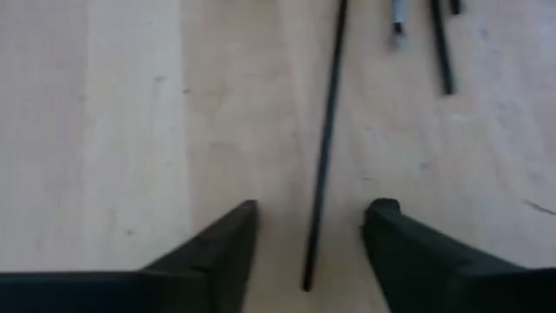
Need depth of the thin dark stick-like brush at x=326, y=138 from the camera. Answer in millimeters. Around 108 millimeters.
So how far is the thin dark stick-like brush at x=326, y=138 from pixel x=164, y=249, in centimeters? About 7.4 centimeters apart.
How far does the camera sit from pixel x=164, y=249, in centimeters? Estimated at 10.5 centimeters.
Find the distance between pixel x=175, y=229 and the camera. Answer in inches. Maybe 4.2 inches.
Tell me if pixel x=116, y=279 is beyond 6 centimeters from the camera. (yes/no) no
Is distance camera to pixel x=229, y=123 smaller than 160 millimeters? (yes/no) yes
